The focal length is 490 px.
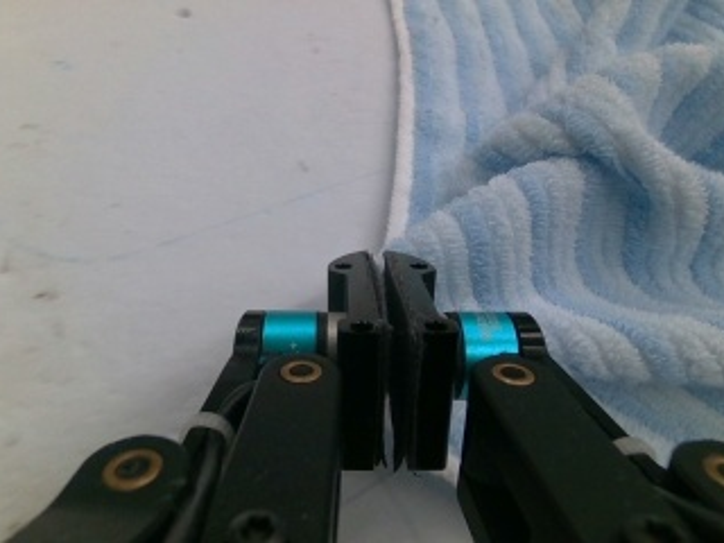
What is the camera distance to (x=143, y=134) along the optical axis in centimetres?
15.6

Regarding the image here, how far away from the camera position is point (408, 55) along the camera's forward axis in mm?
217

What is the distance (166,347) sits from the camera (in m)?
0.116

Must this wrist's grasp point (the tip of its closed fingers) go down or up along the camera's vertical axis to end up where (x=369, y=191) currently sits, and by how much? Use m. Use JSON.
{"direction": "up", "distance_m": 0.034}

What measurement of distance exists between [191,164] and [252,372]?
97mm

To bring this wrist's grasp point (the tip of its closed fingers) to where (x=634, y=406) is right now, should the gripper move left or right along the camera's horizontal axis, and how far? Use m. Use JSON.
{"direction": "right", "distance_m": 0.057}

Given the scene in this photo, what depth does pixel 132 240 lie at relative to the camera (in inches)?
5.17

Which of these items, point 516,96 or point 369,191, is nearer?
point 369,191

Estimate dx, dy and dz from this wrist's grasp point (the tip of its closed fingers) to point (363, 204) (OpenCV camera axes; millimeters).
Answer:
(-2, -29, 44)

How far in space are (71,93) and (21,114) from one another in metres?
0.018

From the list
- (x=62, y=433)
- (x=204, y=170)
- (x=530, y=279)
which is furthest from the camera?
(x=204, y=170)

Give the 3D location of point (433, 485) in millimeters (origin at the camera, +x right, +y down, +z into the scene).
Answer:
(15, 47, 108)

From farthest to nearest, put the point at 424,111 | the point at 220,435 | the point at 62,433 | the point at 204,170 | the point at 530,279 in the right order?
the point at 424,111, the point at 204,170, the point at 530,279, the point at 62,433, the point at 220,435

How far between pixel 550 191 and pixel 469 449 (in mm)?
81

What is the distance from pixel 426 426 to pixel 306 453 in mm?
30

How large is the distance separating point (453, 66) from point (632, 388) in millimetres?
155

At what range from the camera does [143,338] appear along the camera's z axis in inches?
4.57

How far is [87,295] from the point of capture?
119 mm

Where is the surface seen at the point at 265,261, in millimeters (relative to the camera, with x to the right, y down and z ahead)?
(-27, -3, 137)

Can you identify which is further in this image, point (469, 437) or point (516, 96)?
point (516, 96)

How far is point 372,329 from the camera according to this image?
7.8cm

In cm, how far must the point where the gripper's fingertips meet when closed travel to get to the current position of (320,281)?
2.7

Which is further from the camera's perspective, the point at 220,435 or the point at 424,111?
the point at 424,111

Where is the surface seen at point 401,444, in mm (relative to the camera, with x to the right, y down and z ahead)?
(7, 30, 86)

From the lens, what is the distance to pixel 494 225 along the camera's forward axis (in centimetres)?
12.4

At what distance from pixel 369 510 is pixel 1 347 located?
91mm

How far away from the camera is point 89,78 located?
16.7 centimetres
